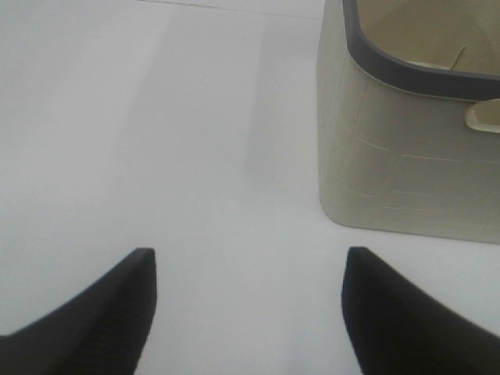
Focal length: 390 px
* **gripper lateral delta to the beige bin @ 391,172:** 12.6 cm to the right.
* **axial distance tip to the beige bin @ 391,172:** 21.2 cm.
